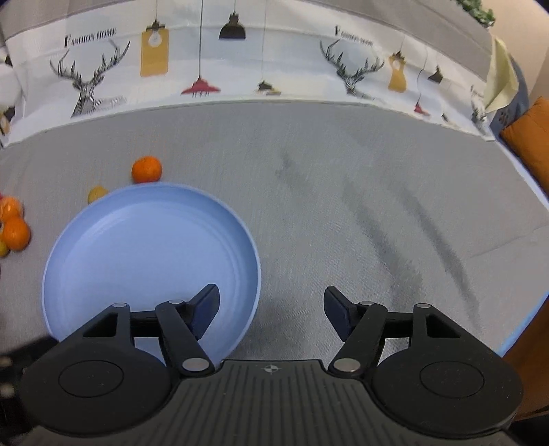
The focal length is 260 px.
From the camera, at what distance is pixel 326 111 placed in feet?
1.45

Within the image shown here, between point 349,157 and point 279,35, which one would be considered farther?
point 279,35

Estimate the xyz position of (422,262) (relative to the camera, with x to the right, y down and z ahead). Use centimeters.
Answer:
(16.4, 3.5, 24.5)

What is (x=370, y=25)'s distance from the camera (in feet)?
1.47

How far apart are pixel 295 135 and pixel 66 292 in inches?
14.05

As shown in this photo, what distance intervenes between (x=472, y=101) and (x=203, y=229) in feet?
3.22

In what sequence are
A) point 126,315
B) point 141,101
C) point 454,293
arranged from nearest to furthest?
point 126,315
point 454,293
point 141,101

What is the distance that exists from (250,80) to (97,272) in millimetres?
465

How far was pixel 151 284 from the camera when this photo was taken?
196 millimetres

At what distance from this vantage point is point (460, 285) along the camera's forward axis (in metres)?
0.23

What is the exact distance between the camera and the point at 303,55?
1.572 feet

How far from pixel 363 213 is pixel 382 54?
0.52 metres

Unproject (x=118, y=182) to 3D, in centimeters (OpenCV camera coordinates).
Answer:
(-18.6, -5.8, 26.8)

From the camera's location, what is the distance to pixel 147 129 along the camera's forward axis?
341 millimetres

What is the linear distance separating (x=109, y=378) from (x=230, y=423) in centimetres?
3.1

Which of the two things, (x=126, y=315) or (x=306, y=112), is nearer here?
(x=126, y=315)

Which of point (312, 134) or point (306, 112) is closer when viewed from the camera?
point (312, 134)

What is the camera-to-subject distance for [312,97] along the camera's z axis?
47.7 centimetres

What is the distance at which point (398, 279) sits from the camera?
22.8 centimetres

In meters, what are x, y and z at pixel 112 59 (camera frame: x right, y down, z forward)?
(-0.339, -0.363, 0.372)

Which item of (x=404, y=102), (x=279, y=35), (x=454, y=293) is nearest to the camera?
(x=454, y=293)

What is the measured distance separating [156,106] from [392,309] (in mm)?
469

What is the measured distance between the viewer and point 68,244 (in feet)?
0.62
